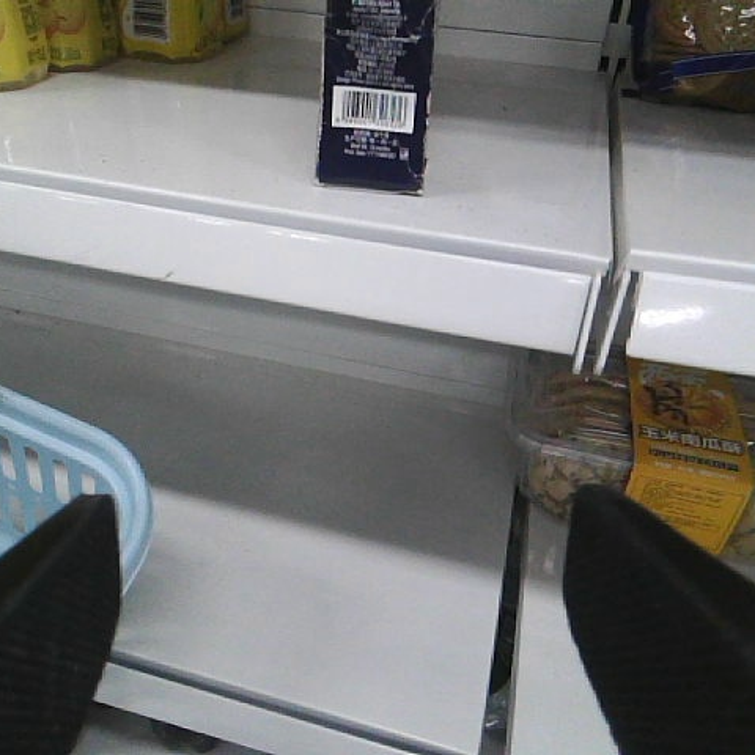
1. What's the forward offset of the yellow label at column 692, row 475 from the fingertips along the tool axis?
approx. 13.3 in
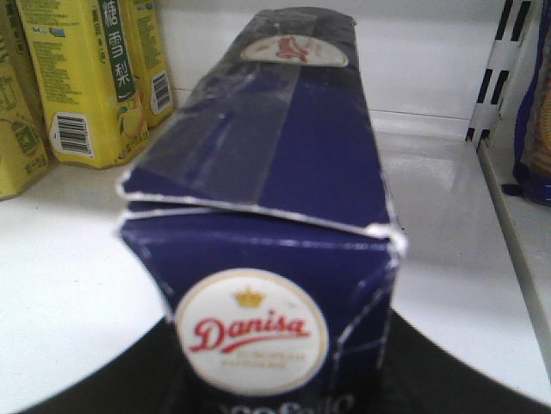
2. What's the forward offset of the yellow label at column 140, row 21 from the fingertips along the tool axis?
approx. 9.8 in
